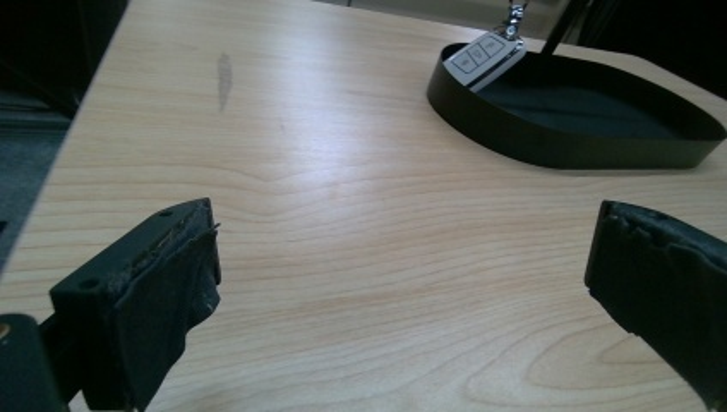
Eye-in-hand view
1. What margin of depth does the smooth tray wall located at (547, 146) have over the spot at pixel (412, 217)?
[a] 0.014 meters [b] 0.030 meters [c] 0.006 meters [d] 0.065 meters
d
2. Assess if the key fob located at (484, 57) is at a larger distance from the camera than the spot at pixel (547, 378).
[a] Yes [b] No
a
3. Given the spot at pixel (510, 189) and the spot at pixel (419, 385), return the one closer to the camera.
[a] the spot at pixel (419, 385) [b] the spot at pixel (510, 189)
a
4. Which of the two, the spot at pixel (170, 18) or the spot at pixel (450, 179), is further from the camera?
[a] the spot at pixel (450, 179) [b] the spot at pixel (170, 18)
b
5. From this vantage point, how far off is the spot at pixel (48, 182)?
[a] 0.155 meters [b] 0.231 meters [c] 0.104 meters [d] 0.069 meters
a
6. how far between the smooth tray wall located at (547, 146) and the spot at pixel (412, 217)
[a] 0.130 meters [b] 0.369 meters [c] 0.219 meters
a
